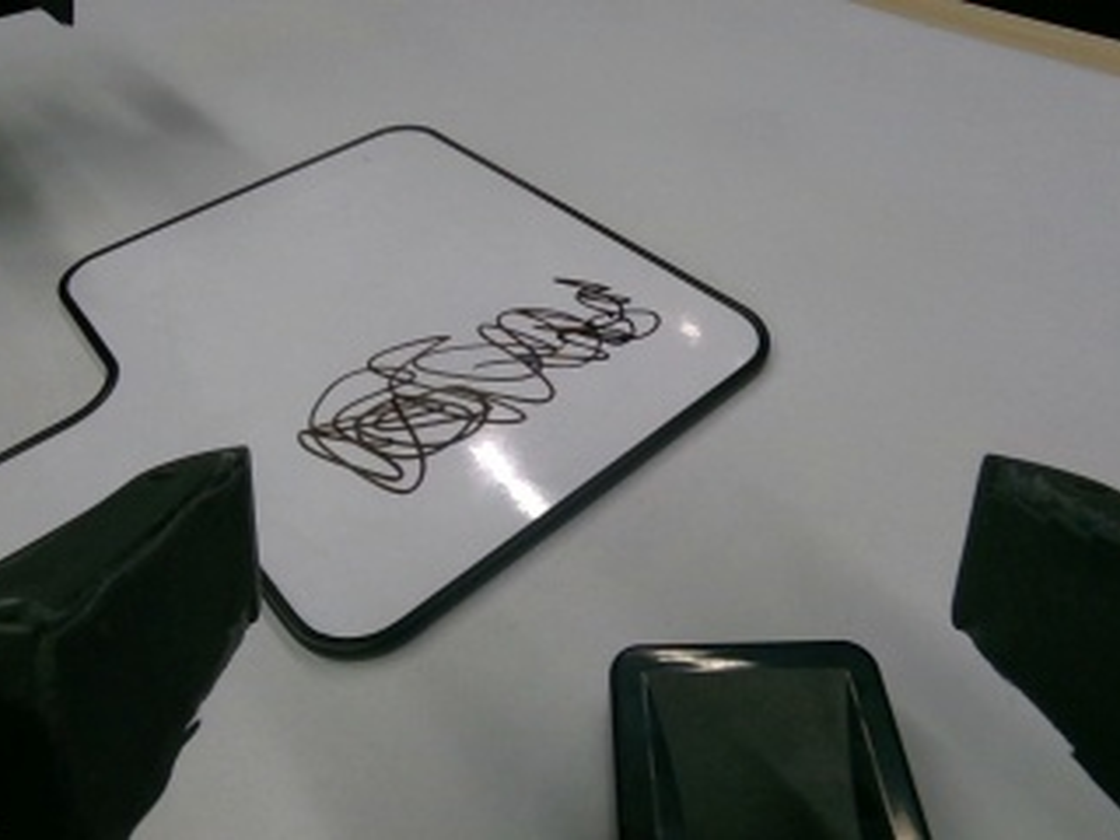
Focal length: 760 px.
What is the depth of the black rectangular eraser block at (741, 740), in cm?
13.0
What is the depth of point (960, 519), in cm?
18.9
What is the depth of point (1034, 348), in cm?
22.7
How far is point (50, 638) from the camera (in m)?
0.055
